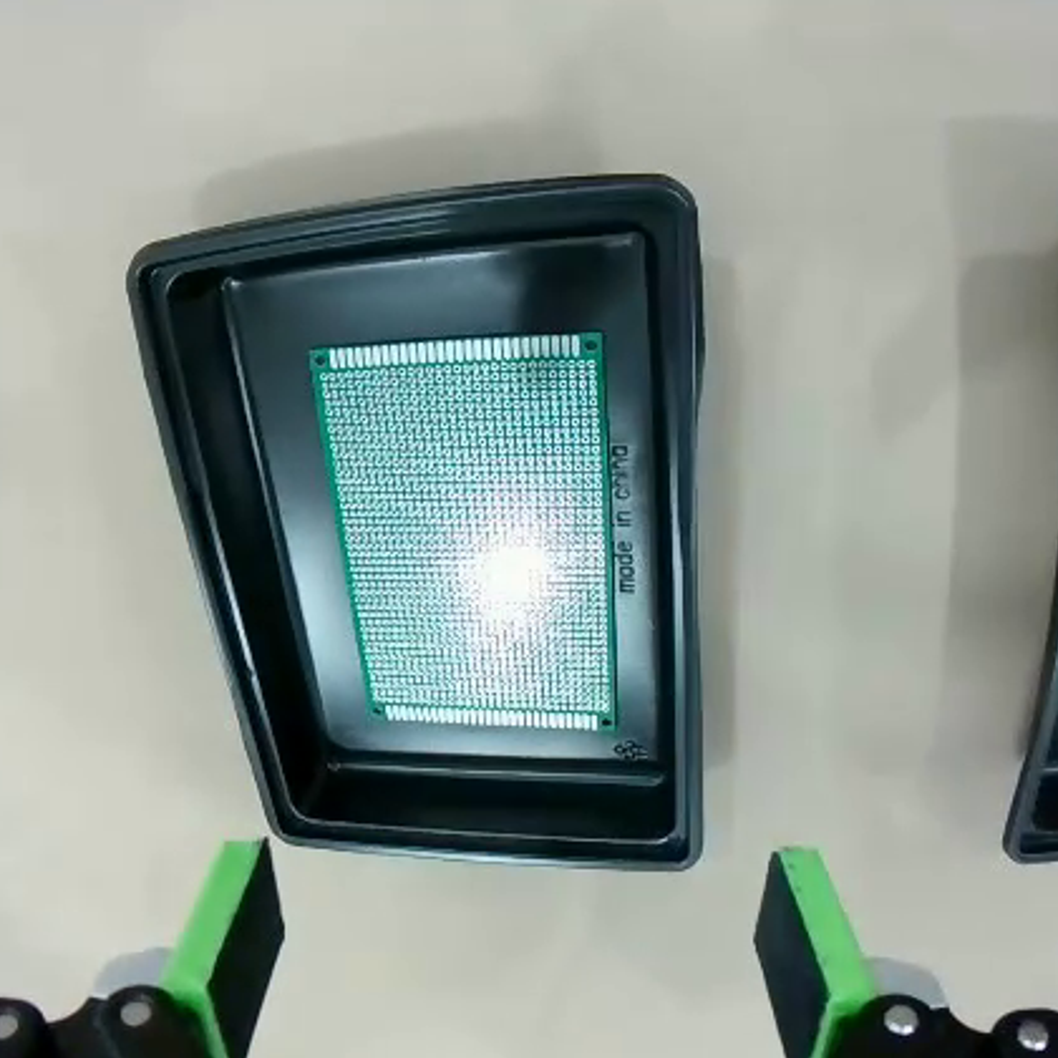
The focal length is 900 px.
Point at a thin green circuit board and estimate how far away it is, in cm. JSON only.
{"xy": [464, 444], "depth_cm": 24.0}
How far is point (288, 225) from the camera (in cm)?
19.0
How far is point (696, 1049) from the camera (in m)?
0.343
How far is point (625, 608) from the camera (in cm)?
25.4
